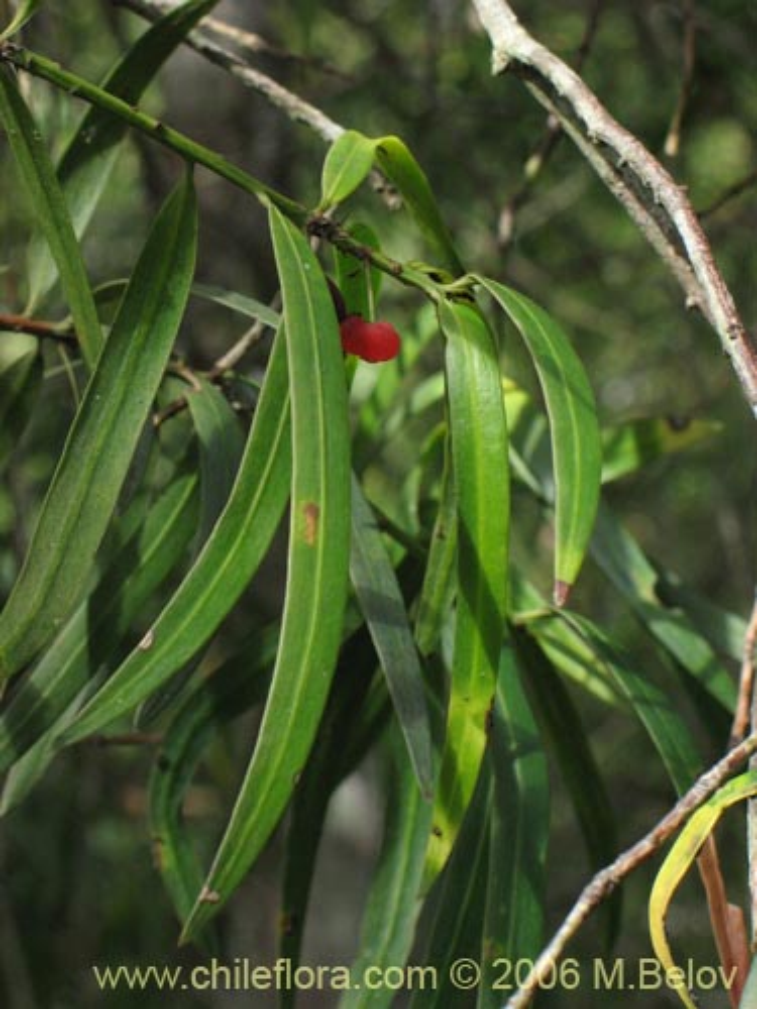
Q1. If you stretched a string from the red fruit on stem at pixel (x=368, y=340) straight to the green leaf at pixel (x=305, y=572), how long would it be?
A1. 1.8 inches

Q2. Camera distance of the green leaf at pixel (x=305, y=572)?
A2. 11.3 inches

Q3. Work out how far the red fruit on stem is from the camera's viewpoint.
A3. 12.6 inches

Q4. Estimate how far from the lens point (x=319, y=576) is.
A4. 11.4 inches

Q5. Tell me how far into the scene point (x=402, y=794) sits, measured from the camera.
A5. 15.0 inches

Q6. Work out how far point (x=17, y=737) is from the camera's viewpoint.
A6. 13.7 inches

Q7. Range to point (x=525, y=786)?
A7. 14.7 inches

